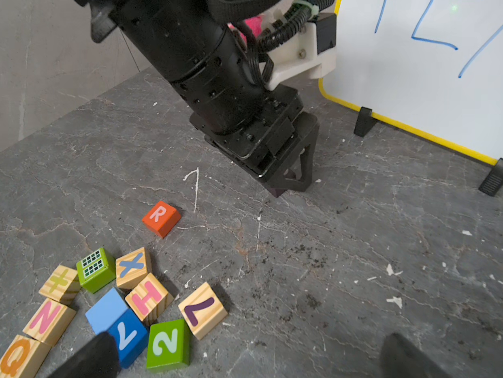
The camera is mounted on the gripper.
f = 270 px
**On a centred gripper, which side is a bumper pad against the plain wooden block at (52, 317) least needed, right or left?**
Right

**Measuring the gap starting at the plain wooden block at (52, 317) and ending at the gripper, which direction would the ruler point, from the camera's view, right or left?**
Right

